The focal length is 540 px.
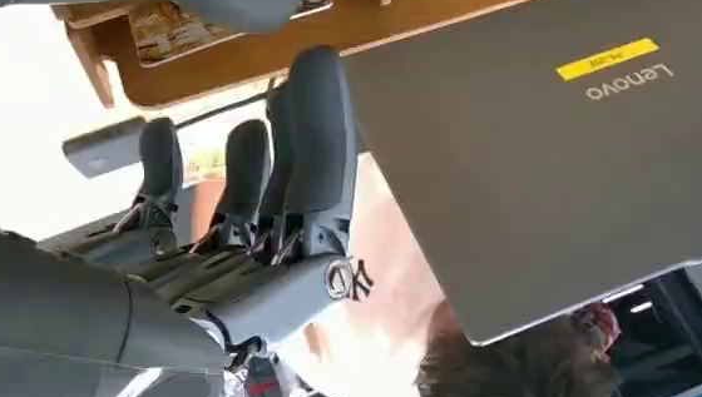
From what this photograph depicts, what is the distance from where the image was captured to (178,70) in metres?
0.186

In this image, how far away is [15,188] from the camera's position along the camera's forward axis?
1.578ft

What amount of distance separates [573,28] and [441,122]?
128 millimetres

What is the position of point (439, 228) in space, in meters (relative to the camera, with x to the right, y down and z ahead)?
(0.051, 0.017, 0.326)

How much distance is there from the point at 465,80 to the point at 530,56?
5.0 cm

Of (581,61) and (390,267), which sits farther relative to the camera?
(390,267)

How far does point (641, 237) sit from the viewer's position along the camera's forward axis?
31.3 cm

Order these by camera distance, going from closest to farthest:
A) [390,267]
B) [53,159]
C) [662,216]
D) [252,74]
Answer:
[252,74], [662,216], [53,159], [390,267]

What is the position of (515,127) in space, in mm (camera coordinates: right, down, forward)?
(105, -47, 359)

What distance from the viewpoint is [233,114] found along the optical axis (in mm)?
513

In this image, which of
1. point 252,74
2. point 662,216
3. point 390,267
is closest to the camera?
point 252,74

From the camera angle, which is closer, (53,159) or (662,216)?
(662,216)

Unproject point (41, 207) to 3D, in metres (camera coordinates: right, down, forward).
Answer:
(-0.329, 0.010, 0.548)

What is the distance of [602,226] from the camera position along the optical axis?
12.54 inches

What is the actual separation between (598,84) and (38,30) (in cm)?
36.0

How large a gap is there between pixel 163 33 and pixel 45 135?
33.4 cm

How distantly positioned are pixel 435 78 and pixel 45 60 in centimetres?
26.5

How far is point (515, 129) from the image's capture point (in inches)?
14.10

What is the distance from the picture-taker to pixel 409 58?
0.398 meters

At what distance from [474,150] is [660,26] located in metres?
0.171

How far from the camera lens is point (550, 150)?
34.8 centimetres

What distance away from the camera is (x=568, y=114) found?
14.21 inches

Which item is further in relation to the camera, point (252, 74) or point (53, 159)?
point (53, 159)
